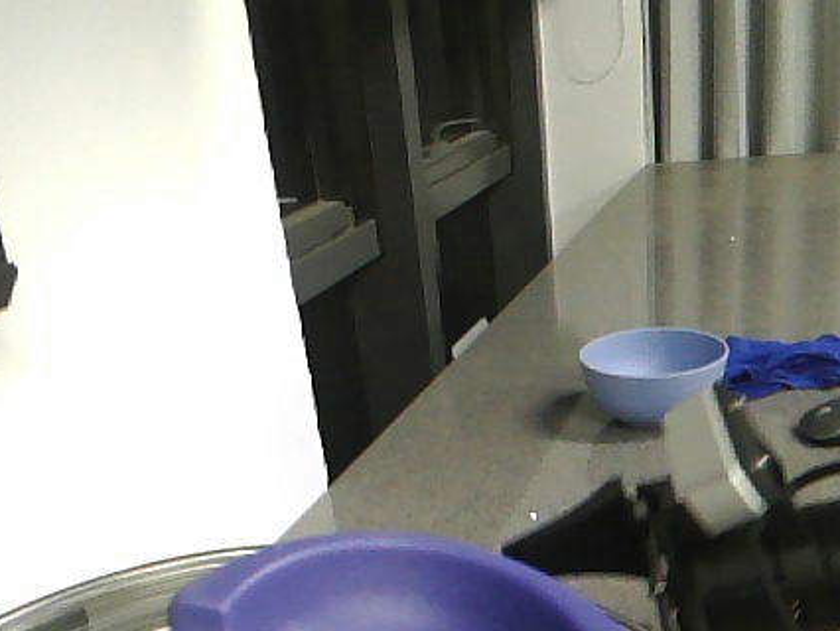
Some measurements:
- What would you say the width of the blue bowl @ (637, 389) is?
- about 0.128 m
